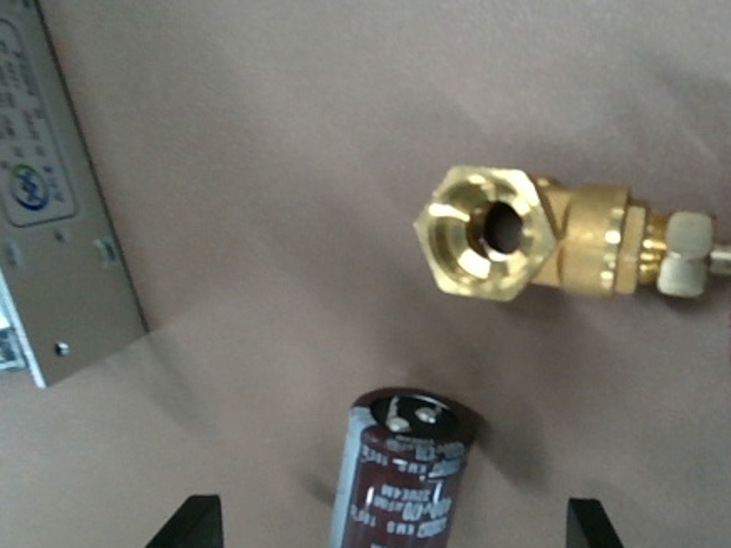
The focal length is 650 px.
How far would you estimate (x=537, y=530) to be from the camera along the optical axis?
6.61 inches

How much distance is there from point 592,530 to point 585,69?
9.9cm

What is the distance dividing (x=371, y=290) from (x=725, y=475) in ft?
0.324

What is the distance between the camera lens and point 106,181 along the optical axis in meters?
0.180

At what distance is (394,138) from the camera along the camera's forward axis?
0.154 m

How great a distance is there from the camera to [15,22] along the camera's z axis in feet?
0.544

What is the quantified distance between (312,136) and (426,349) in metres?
0.060

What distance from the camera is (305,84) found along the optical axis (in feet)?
0.517

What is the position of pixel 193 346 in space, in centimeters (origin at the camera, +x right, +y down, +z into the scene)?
(-4.7, 2.0, 18.5)

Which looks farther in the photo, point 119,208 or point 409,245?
point 119,208

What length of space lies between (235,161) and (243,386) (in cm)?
6.1

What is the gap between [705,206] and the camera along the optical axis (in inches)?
5.38

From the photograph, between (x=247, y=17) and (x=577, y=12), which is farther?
(x=247, y=17)

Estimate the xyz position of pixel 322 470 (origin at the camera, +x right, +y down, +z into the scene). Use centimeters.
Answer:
(-1.2, 5.5, 18.3)

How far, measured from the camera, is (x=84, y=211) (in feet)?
0.572

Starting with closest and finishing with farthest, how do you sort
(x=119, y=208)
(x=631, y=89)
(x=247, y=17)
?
(x=631, y=89)
(x=247, y=17)
(x=119, y=208)

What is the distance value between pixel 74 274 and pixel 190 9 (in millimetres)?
70

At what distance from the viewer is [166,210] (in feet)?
0.580

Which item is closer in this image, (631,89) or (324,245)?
(631,89)

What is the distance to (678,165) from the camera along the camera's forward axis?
0.136 m

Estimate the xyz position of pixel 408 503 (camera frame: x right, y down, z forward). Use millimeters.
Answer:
(10, 52, 145)

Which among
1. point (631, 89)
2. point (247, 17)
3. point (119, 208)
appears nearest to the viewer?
point (631, 89)
